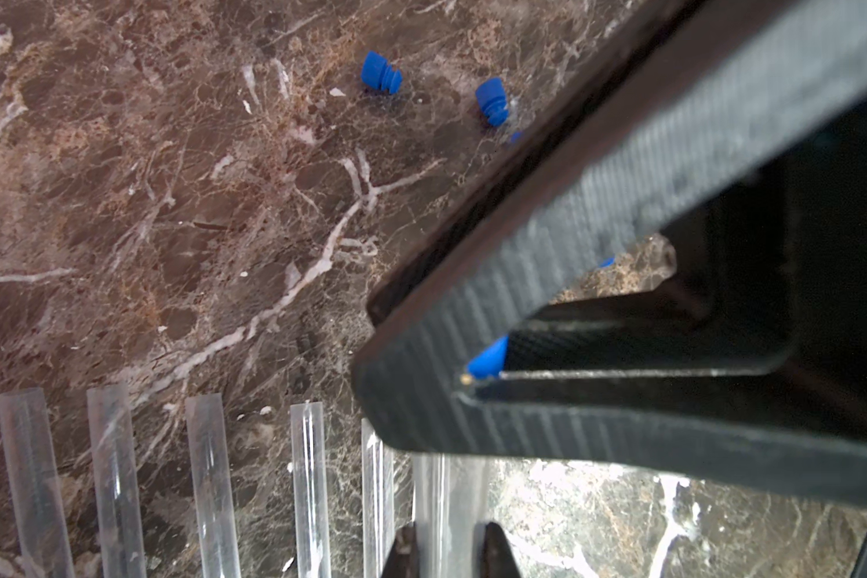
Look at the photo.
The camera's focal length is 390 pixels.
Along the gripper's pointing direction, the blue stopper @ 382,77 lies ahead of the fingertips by 18.5 centimeters.
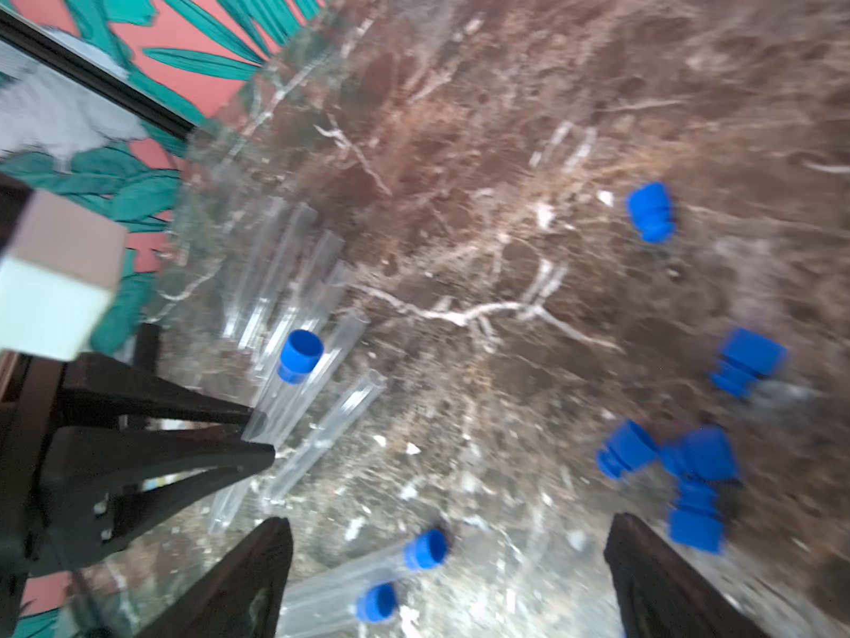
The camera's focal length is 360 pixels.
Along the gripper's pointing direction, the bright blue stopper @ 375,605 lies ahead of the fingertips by 4.6 centimeters.
